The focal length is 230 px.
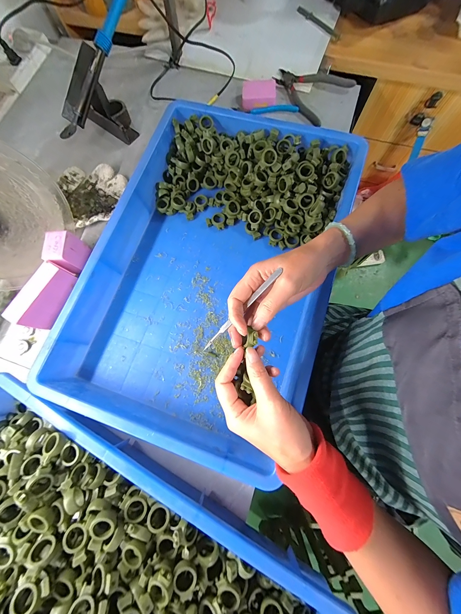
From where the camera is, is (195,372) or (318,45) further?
(318,45)

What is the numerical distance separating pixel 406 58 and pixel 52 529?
1098 mm

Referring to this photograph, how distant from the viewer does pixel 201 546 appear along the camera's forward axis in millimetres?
296

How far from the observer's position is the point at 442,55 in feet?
1.791

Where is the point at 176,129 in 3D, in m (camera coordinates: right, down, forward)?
(-0.104, -0.345, 0.448)

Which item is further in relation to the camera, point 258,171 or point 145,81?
point 145,81

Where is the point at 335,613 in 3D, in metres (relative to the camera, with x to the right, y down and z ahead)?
(0.112, 0.328, 0.247)

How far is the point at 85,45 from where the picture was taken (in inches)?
17.32

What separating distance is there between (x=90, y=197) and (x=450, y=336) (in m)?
0.614

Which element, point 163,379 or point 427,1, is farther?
point 427,1

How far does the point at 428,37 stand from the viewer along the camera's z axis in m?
0.559

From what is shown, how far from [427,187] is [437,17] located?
71.4cm

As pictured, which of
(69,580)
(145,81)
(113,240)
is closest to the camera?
(69,580)

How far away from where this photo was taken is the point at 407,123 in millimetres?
646

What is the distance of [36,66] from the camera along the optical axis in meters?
0.606

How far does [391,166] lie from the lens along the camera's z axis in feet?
2.512

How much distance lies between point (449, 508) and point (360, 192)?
927 mm

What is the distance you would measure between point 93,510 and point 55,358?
0.677 feet

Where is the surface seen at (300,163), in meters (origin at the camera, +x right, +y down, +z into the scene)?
(0.123, -0.253, 0.407)

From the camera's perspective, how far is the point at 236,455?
30.9cm

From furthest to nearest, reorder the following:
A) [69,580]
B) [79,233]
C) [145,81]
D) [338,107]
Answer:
1. [145,81]
2. [338,107]
3. [79,233]
4. [69,580]

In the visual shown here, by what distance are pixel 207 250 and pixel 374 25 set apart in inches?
28.80

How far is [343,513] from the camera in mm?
216
